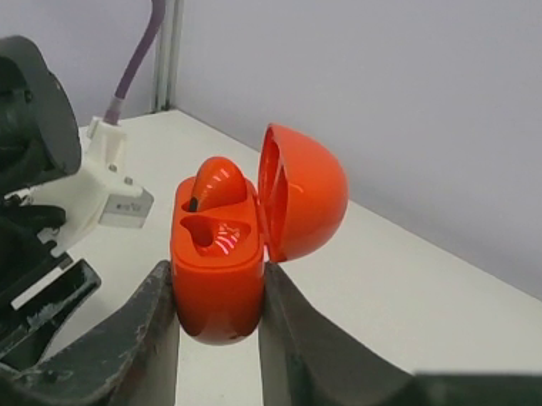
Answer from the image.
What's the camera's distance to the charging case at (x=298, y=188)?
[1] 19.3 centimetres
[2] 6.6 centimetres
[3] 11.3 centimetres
3
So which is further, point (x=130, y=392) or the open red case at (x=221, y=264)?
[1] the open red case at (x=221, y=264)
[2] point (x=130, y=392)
1
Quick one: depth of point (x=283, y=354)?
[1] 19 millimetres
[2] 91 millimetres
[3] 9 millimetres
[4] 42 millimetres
2
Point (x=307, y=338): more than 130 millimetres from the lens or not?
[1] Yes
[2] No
2
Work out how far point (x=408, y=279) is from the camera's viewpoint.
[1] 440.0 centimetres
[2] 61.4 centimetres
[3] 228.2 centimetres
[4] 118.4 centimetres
2
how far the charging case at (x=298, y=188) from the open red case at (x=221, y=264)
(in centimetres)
2.2 centimetres
